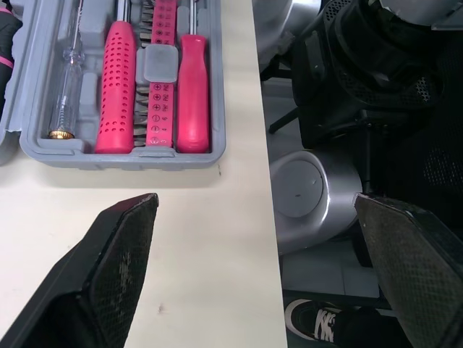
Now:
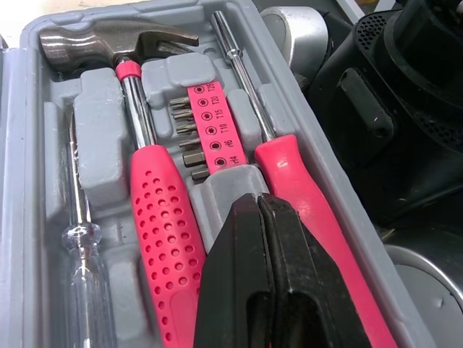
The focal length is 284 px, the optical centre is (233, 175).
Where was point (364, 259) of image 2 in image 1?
[214, 106]
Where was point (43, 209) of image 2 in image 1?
[57, 34]
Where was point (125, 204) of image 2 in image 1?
[101, 49]
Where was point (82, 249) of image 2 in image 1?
[72, 59]
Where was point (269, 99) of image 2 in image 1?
[202, 19]
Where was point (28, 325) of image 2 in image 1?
[40, 77]
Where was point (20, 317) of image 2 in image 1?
[37, 73]
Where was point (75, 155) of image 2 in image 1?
[80, 14]
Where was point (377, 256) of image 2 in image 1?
[221, 106]
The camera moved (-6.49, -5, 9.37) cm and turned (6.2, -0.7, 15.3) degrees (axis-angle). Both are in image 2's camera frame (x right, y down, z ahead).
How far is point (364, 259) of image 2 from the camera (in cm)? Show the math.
Same point in image 1: (214, 106)
Lens distortion: small
Without the rotation = (214, 106) rotated by (-6.2, 0.7, -15.3) degrees = (205, 144)
Disparity in x = 205 - 364 = -159 px
Pixels from centre = 205 - 233 = -28 px
Depth = (focal length * move right - pixels from centre * move ahead) / disparity = (284 * (-6.49) - (-28) * 9.37) / (-159) = (-1843.16 - (-262.36)) / (-159) = -1580.8 / (-159) = 9.9 cm
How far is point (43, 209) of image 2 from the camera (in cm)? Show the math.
Same point in image 1: (57, 34)
Lens distortion: small
Without the rotation = (57, 34) rotated by (-6.2, 0.7, -15.3) degrees = (43, 119)
Disparity in y = 119 - 209 = -90 px
Pixels from centre = 119 - 175 = -56 px
Depth = (focal length * move down - pixels from centre * move ahead) / disparity = (284 * (-5) - (-56) * 9.37) / (-90) = (-1420 - (-524.72)) / (-90) = -895.28 / (-90) = 9.9 cm
